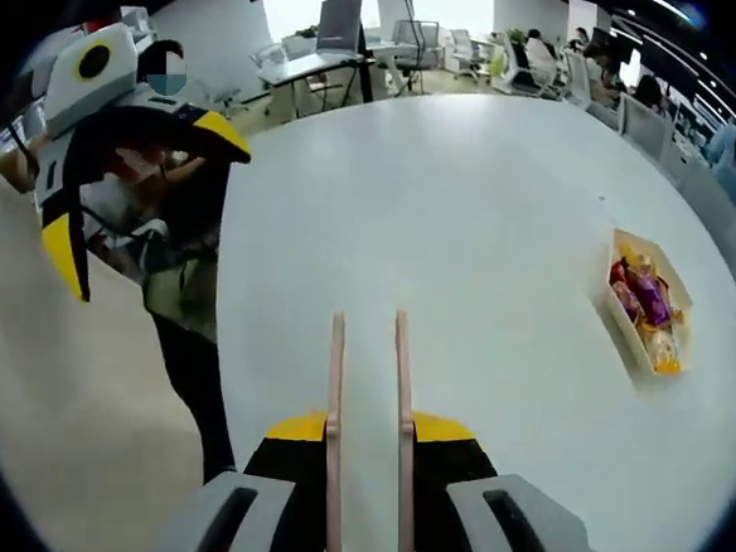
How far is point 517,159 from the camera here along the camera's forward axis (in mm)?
371

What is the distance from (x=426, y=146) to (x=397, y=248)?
23.3 cm

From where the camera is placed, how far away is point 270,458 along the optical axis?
0.203ft

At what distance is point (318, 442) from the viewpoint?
0.242 feet

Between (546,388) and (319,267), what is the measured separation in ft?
0.819

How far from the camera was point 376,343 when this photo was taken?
22.2cm

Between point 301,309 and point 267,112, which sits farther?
point 267,112

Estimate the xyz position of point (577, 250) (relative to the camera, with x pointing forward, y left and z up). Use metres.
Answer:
(0.256, -0.261, 0.036)

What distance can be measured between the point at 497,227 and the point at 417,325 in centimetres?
15.9

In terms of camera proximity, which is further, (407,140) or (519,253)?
(407,140)

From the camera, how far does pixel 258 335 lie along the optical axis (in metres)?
0.236

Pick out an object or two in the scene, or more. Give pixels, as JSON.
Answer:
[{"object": "light tray", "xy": [650, 309]}]

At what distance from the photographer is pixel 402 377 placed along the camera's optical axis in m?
0.096

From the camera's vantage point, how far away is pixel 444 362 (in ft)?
0.675

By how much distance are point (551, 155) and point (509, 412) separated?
0.468 metres

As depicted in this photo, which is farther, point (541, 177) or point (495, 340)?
point (541, 177)

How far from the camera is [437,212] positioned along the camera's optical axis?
0.305 m

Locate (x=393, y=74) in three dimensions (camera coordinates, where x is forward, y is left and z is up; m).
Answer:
(1.642, -0.193, 1.579)
